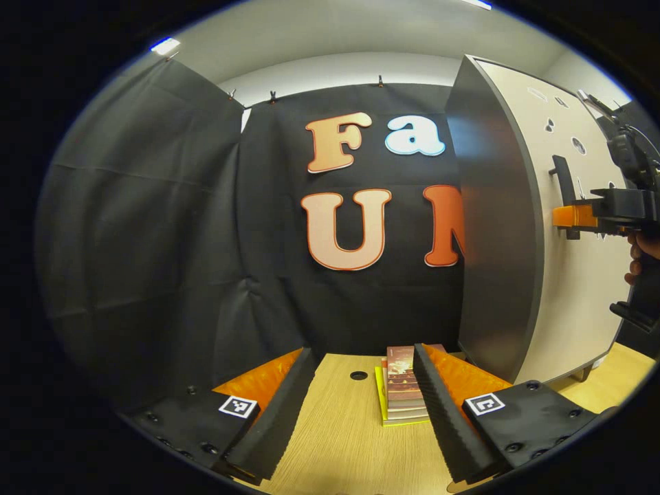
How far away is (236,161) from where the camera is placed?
0.857 metres

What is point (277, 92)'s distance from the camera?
0.840 m

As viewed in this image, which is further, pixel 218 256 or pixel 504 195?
pixel 218 256

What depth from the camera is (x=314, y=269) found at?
79.8 centimetres

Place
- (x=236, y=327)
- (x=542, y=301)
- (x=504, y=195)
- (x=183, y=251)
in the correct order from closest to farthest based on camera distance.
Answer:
(x=542, y=301) → (x=504, y=195) → (x=183, y=251) → (x=236, y=327)

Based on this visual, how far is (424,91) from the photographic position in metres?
0.684

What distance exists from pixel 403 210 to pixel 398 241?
0.398ft

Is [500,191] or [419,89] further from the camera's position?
[419,89]

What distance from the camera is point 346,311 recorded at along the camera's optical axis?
77.1cm

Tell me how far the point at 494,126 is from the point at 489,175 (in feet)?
0.390

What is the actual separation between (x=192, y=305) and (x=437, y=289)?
838 mm

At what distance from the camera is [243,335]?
0.773m

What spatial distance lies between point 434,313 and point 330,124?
36.62 inches

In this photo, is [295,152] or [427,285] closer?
[427,285]

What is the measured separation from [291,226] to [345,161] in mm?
344

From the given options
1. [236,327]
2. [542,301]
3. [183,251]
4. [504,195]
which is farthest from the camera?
[236,327]

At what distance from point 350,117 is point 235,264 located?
81.9 cm

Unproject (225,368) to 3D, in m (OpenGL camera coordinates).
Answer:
(-0.420, -0.510, -0.652)

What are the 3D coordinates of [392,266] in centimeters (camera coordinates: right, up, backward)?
(20.7, -7.2, -71.1)

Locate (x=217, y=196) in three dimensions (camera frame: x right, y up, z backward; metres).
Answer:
(-0.452, 0.224, -0.774)

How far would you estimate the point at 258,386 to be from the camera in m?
0.092

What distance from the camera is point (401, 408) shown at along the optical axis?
339 millimetres

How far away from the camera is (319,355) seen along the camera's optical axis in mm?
816
